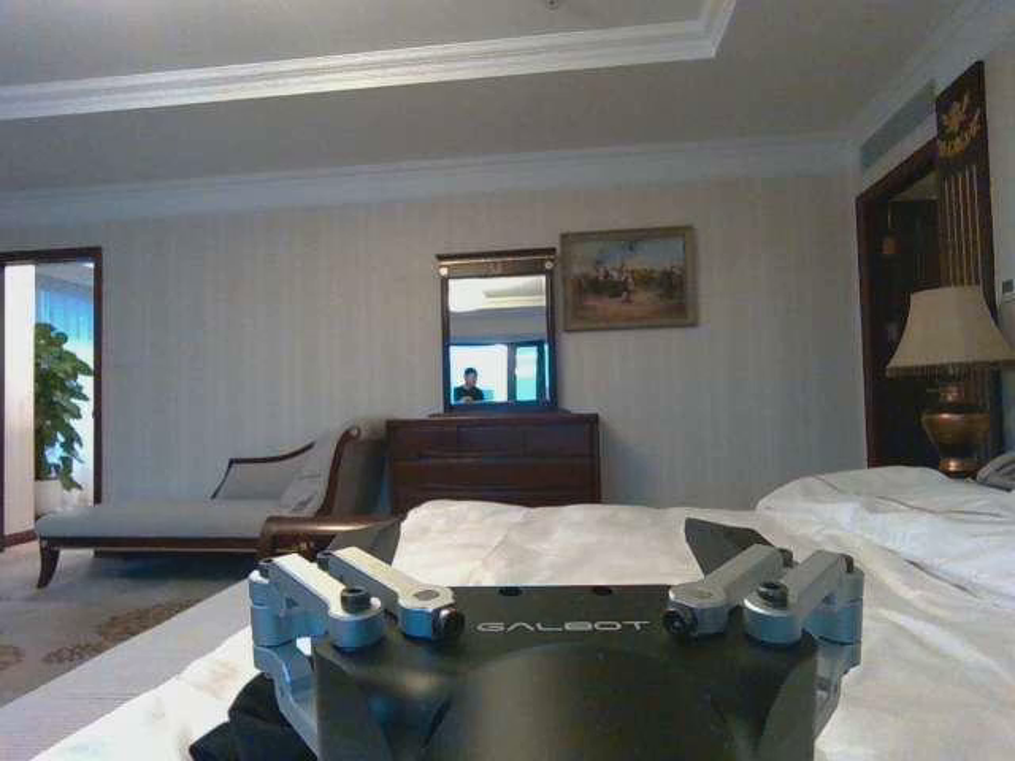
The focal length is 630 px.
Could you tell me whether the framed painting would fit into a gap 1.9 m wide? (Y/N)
Y
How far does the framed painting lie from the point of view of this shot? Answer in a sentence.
The depth is 3.75 m.
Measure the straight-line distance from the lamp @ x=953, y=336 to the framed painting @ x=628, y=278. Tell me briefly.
Approximately 1.82 m.
